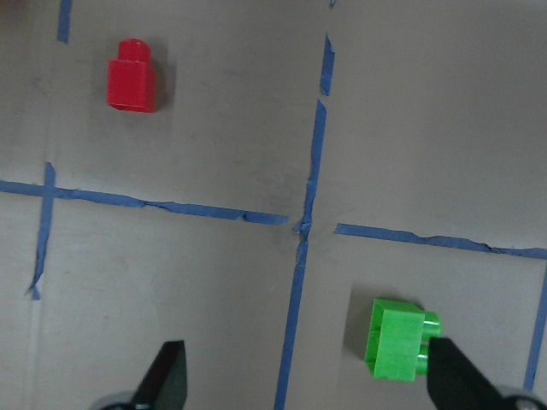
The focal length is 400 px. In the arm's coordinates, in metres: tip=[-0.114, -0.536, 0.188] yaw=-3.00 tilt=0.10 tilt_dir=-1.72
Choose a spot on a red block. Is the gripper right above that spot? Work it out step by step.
Red block: at (132, 76)
Going straight down, the gripper lands at: (282, 262)
Offset right in the image ≈ -0.121 m
Offset up in the image ≈ 0.164 m
Image right, in the arm's axes = (cos(yaw), sin(yaw)) = (cos(-3.00), sin(-3.00)) = (-0.990, -0.141)
Image up, in the arm's axes = (-sin(yaw), cos(yaw)) = (0.141, -0.990)
Move = offset right × image right + offset up × image up = -0.121 × (-0.990, -0.141) + 0.164 × (0.141, -0.990) = (0.143, -0.145) m
Target = tip + move = (-0.114, -0.536) + (0.143, -0.145) = (0.029, -0.681) m
Length of the move = √(0.143² + (-0.145)²) = 0.204 m
Lined up (within 0.02 m)? 0.204 ≥ 0.02, so no
